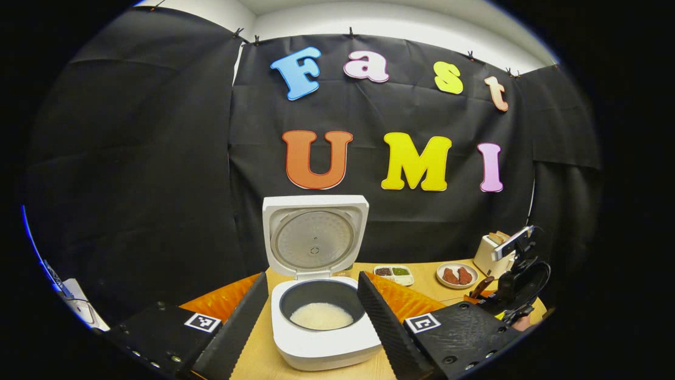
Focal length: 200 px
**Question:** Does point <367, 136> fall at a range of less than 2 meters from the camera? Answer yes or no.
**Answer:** Yes.

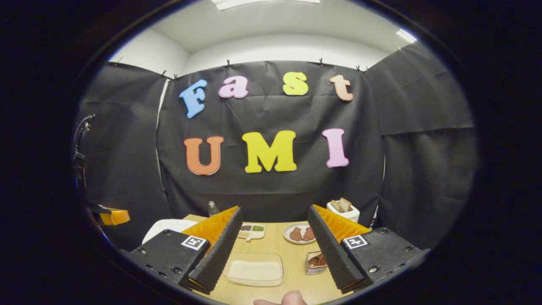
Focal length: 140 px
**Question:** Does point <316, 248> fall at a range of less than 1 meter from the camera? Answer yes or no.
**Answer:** Yes.

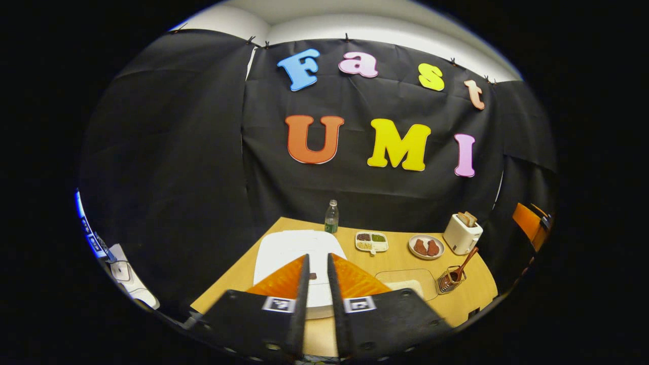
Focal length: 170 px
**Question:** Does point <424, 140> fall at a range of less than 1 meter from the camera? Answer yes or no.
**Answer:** Yes.

